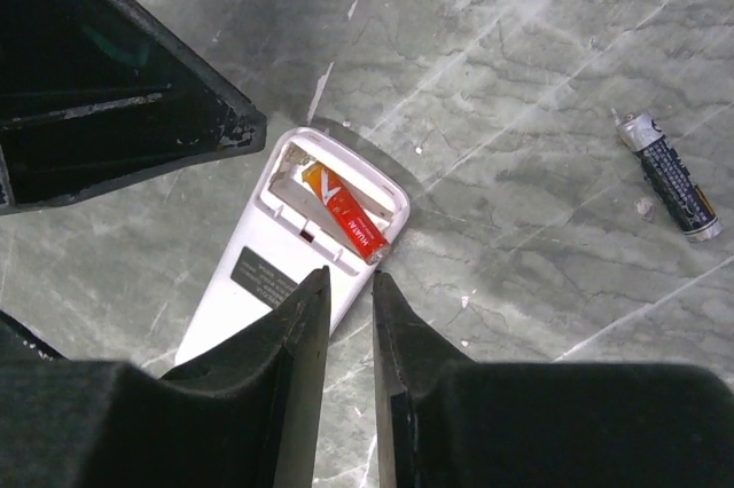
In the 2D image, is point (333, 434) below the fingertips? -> Yes.
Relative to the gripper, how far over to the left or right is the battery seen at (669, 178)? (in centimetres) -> 9.2 centimeters to the right, roughly.
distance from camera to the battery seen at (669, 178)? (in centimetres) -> Depth: 14.3 centimeters.
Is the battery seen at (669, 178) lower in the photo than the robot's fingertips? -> No.
